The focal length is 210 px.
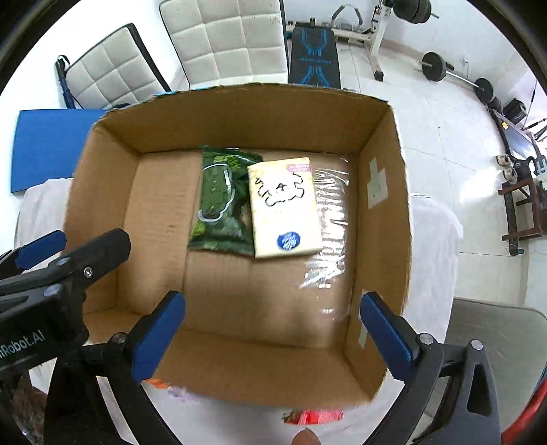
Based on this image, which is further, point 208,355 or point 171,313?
point 208,355

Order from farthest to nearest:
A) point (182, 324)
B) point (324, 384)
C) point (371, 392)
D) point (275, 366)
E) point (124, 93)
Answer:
point (124, 93) > point (182, 324) > point (275, 366) > point (324, 384) > point (371, 392)

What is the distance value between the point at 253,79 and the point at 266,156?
60.2cm

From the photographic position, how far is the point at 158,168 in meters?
0.256

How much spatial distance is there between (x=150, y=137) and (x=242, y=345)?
27.6cm

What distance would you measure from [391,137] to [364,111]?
0.036 meters

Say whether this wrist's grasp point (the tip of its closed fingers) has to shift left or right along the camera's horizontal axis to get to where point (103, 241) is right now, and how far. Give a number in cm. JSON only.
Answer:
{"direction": "left", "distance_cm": 8.3}

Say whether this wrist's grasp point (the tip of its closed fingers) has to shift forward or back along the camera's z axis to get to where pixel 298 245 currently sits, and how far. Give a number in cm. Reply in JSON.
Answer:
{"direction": "forward", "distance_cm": 5.5}

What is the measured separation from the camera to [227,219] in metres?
0.200

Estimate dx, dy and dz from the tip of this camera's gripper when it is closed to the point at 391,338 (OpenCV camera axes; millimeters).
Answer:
(48, 8, -59)

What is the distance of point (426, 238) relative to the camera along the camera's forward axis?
0.223 m

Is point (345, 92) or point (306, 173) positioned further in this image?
point (306, 173)

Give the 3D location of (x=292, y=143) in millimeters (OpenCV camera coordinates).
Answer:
(22, -103, 230)

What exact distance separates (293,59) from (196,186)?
1.170 metres

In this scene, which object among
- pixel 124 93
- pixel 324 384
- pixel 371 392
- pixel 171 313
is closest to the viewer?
pixel 171 313

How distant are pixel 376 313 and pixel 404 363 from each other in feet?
0.103

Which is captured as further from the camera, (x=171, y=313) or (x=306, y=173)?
(x=306, y=173)

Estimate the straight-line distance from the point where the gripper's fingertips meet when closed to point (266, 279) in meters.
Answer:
0.101

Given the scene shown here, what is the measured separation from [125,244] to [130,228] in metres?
0.195

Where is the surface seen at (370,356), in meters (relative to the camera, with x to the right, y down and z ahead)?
(0.081, 0.103, 0.140)

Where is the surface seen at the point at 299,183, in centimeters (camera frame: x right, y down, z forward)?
(2.5, -4.4, 18.9)

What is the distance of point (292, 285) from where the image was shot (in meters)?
0.225

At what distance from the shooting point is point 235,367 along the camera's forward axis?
16.0cm

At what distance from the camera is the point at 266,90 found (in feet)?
0.490

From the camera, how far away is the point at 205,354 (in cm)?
17.4

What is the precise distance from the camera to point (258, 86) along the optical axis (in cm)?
14.4

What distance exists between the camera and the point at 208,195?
20.3 centimetres
